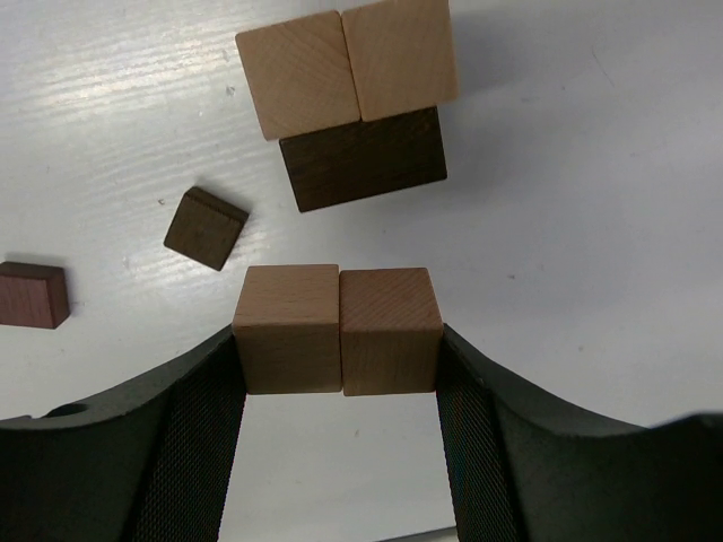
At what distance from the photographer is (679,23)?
0.613 feet

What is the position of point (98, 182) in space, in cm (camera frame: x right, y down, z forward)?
(-12.5, -4.4, 20.9)

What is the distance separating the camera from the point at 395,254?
0.750ft

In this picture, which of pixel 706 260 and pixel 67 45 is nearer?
pixel 67 45

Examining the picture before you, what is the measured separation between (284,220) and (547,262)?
0.455 ft

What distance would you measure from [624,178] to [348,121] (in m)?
0.16

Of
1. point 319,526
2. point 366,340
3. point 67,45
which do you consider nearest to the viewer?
point 366,340

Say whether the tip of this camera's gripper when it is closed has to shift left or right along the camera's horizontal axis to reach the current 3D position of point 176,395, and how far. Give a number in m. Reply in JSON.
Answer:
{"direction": "left", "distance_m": 0.030}

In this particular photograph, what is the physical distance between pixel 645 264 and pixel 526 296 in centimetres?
6.4

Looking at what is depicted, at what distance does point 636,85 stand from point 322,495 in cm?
30.0

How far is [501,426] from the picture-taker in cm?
7.5

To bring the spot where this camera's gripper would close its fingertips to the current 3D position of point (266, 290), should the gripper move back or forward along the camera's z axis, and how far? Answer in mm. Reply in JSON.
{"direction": "back", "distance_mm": 18}

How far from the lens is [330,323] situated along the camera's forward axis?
11.9 cm

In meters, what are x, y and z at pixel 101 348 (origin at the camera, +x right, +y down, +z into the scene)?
(-0.146, 0.042, 0.248)

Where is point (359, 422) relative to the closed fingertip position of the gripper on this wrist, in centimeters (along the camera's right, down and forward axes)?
(0.6, 7.5, 12.6)

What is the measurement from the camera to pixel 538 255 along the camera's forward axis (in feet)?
0.76

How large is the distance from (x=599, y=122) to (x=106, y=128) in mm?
226

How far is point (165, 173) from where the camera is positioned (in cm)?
20.8

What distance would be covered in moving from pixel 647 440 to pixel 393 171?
136 mm

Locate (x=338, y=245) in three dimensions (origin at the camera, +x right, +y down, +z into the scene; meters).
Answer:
(-0.011, -0.014, 0.226)

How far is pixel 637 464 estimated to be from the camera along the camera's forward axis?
4.3cm

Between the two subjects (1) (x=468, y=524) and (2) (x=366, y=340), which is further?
(2) (x=366, y=340)

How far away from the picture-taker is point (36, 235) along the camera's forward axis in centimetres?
21.9

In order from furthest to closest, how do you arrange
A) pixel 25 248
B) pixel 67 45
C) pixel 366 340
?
pixel 25 248, pixel 67 45, pixel 366 340

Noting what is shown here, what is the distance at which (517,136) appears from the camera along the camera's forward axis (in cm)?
20.5

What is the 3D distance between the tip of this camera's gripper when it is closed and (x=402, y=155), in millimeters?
67
